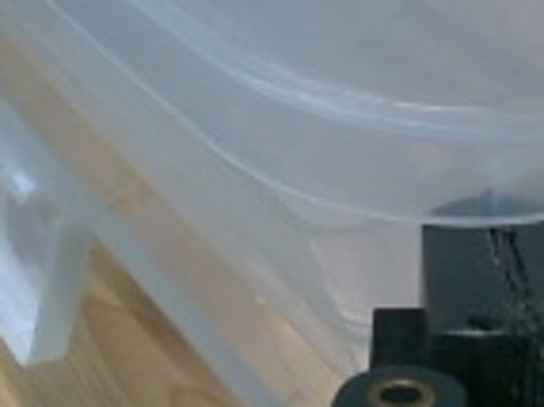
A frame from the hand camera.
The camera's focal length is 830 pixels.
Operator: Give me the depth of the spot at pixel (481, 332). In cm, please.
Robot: Approx. 8.0 centimeters
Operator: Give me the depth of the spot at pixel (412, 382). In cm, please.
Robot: Approx. 7.5 centimeters
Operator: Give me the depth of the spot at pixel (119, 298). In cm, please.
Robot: Approx. 30.9 centimeters
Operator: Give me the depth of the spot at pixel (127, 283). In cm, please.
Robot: Approx. 31.3 centimeters
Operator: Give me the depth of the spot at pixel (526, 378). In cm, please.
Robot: Approx. 7.9 centimeters
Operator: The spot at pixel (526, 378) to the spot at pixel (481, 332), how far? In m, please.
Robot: Approx. 0.006 meters
